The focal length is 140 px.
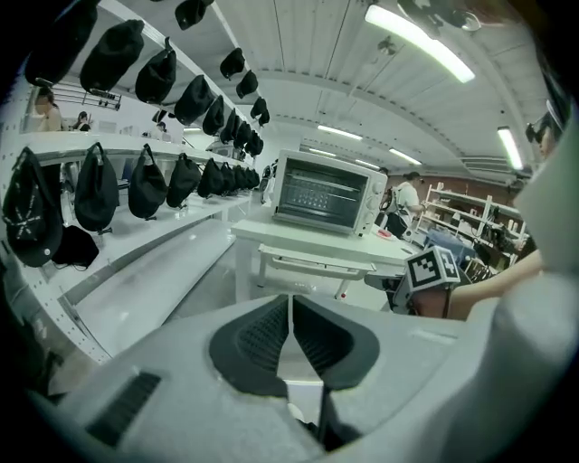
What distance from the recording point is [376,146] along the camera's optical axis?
3.551 meters

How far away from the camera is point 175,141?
91.46 inches

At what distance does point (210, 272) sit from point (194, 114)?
123.5 centimetres

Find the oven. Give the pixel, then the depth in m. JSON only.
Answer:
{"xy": [325, 192], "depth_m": 0.512}

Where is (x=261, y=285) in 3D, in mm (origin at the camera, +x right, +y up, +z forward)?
(-241, -515, 1175)

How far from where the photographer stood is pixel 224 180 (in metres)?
0.908

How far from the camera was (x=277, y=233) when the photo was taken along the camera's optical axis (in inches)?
16.32

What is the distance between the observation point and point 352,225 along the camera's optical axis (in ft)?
1.756

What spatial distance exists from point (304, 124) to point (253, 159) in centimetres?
299.0

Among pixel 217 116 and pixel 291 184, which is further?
pixel 217 116

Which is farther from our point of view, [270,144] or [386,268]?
[270,144]

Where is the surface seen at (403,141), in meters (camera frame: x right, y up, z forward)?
(3.206, 2.448, 2.764)

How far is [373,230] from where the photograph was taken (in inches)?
27.44

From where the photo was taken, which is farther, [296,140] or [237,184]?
[296,140]

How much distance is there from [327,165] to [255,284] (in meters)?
1.133

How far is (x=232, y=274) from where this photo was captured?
1.239 meters

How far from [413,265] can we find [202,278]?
4.540 feet

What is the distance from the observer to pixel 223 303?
3.038 ft
